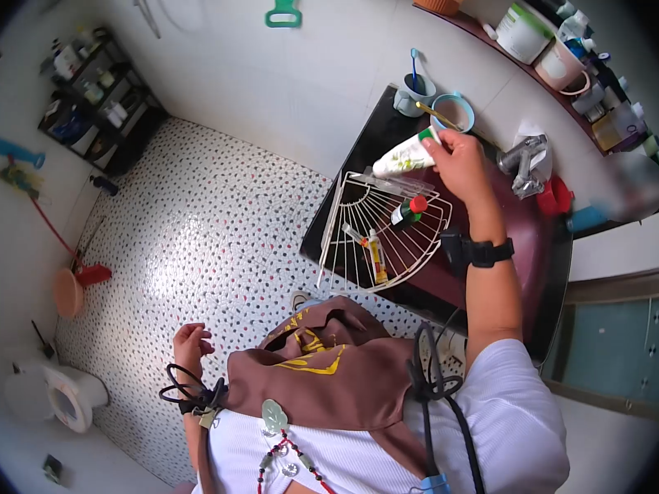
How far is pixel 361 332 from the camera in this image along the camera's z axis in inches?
16.78

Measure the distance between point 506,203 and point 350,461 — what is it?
0.73 metres

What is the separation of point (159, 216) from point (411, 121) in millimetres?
1359

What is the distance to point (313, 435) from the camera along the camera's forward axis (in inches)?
6.47

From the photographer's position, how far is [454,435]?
0.14 meters

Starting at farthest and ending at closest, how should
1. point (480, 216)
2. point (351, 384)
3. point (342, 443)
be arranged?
point (480, 216) → point (351, 384) → point (342, 443)

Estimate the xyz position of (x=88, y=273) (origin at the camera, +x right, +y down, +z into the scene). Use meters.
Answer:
(-1.575, 0.172, 1.082)

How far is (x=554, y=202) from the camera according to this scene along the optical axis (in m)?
0.48

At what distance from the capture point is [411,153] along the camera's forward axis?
0.35 m

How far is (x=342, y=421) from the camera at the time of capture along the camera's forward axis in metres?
0.17

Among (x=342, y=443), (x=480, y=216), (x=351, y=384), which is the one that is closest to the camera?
(x=342, y=443)

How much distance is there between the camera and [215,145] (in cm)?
130.7

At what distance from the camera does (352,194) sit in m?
0.51

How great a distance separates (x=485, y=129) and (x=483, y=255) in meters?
0.47

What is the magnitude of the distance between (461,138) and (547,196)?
0.49 metres

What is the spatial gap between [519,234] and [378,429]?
27.68 inches

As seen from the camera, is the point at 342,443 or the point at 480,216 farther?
the point at 480,216

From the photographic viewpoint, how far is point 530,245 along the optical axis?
574 millimetres

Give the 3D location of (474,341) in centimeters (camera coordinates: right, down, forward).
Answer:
(21.2, 13.6, 30.6)

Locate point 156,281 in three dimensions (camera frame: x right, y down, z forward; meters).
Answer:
(-0.955, 0.188, 1.157)

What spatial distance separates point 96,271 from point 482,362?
6.147ft

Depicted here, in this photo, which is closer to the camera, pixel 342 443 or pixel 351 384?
pixel 342 443
